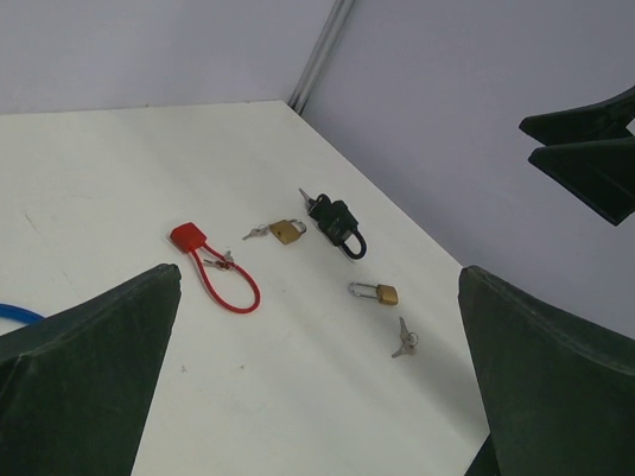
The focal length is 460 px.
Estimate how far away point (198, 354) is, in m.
0.476
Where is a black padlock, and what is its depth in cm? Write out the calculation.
Pixel: (338, 223)
Opposite edges: (320, 232), (349, 210)
Size in the image = √((349 − 320)² + (232 − 210)²) = 36 px
Actual size ≈ 5.8 cm
Depth = focal length × actual size ÷ size in the image = 460 × 5.8 ÷ 36 = 74.1 cm
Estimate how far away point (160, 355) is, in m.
0.133
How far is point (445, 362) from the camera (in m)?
0.628
